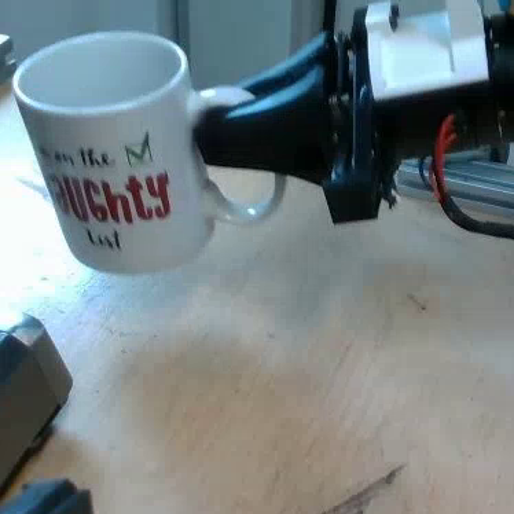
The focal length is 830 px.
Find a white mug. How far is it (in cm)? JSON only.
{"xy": [153, 191], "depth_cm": 39.0}
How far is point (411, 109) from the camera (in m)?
0.36
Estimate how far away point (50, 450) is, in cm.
39.7
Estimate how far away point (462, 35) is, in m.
0.35
